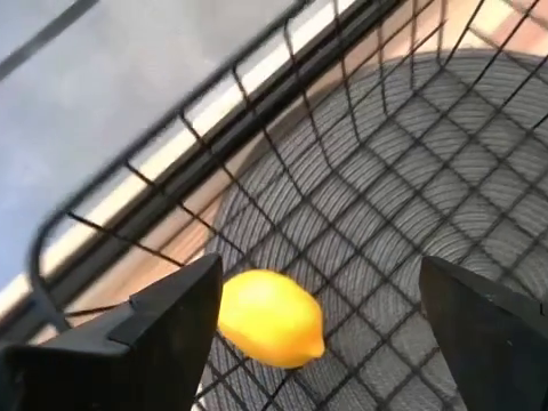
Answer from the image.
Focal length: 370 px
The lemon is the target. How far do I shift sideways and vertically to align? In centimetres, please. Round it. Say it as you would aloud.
left by three centimetres / down by seven centimetres

